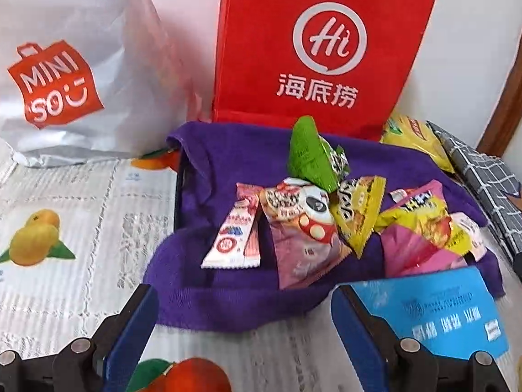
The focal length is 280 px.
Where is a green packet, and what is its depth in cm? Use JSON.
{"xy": [319, 164], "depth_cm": 21.0}
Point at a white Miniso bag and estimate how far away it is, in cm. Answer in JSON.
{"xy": [71, 65], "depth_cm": 18.8}
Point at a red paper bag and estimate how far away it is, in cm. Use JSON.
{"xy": [324, 22], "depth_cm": 22.8}
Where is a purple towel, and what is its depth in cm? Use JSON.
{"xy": [233, 300], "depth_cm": 16.3}
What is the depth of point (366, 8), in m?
0.212
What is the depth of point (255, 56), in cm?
25.6
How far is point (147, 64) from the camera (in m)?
0.223
